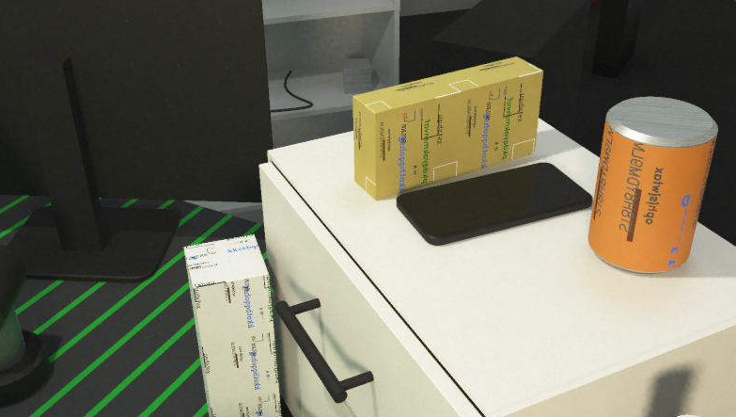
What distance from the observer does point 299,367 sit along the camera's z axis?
825 mm

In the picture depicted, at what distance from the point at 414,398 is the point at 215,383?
0.963 ft

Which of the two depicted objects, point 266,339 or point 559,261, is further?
point 266,339

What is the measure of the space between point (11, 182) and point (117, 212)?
156 mm

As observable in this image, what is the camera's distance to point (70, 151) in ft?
3.52

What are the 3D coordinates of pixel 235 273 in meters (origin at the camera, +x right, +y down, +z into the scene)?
(-0.118, 0.058, 0.761)

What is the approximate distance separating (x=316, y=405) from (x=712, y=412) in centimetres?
35.4

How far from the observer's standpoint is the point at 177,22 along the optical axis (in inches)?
39.38

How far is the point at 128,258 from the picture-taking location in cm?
114.0

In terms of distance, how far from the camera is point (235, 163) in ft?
3.59

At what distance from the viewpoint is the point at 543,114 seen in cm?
218.3

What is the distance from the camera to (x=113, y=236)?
1.18 m

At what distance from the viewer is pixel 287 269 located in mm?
780

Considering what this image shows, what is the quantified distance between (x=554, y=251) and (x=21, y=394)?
2.001 feet

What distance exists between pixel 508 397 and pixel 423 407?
0.228 ft

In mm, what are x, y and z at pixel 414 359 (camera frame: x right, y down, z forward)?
(30, 98, 556)

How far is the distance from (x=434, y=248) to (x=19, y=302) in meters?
0.66

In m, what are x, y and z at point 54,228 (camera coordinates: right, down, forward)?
(-0.443, 0.028, 1.204)

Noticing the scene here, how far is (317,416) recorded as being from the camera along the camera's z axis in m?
0.81
